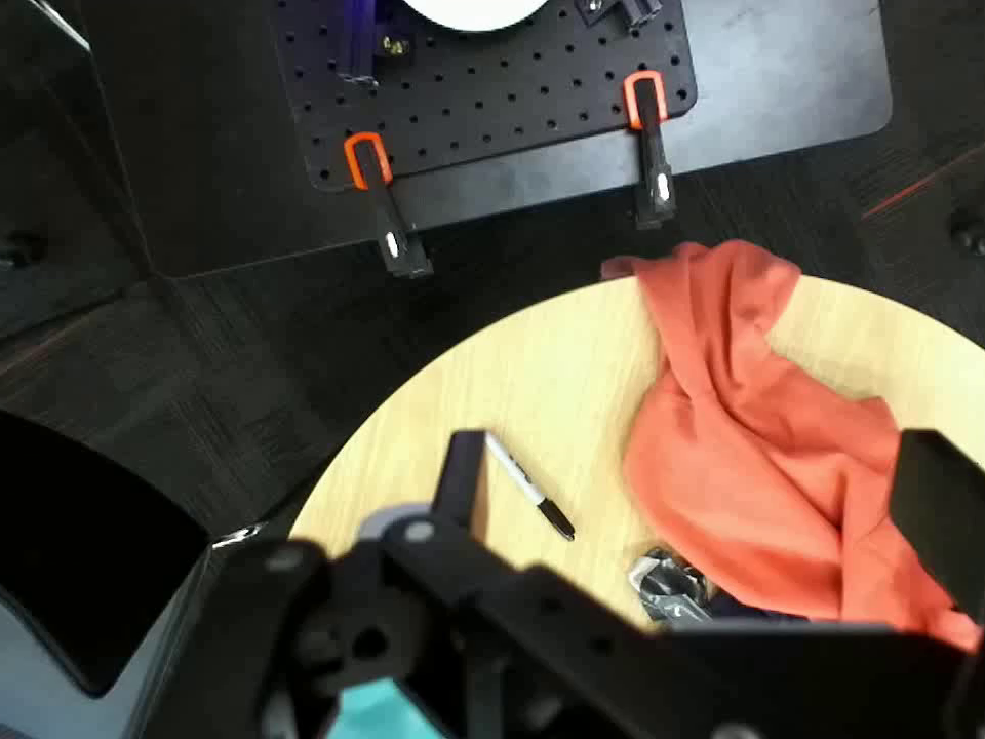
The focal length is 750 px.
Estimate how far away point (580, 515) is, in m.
0.747
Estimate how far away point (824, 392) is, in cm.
70.7
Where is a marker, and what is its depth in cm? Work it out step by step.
Pixel: (502, 455)
Opposite edges: (485, 437), (574, 538)
Size in pixels = sqrt((574 - 485)**2 + (538 - 437)**2) = 135 px
True size ~ 13.5 cm
Depth = focal length * true size / size in pixels = 750 * 13.5 / 135 = 75.0 cm
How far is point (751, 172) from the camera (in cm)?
151.2
